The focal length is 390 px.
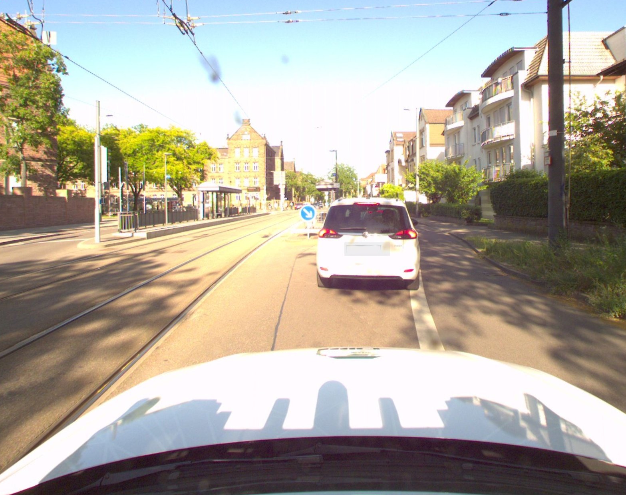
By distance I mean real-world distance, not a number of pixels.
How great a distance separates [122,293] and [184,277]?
1416 millimetres

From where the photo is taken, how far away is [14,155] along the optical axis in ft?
108

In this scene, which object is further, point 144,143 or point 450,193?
point 144,143

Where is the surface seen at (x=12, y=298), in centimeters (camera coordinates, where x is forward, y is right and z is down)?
(724, -511, 81)

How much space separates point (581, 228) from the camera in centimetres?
1196

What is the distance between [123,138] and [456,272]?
58.2 metres

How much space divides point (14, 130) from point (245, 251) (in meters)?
30.4

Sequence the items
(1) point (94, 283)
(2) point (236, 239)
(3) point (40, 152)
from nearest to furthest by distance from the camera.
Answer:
1. (1) point (94, 283)
2. (2) point (236, 239)
3. (3) point (40, 152)

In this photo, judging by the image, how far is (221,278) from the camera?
839 cm

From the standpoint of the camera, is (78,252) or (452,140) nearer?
(78,252)

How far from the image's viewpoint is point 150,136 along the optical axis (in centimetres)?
5269

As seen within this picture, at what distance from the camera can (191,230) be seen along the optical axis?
2398 centimetres

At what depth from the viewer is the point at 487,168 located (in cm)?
2656

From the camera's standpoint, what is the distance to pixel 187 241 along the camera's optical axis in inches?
675

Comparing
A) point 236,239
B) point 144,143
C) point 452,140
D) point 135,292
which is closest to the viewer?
point 135,292

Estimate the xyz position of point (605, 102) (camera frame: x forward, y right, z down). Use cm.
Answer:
(1709, 1431, -694)

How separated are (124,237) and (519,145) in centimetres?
2302

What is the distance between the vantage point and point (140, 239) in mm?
17831

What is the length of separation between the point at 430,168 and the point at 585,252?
80.1ft

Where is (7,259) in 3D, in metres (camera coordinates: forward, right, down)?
(12.54, -9.09, 0.26)

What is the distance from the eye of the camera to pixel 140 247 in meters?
15.2

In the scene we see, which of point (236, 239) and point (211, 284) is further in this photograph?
point (236, 239)

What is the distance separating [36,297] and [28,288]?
4.06ft
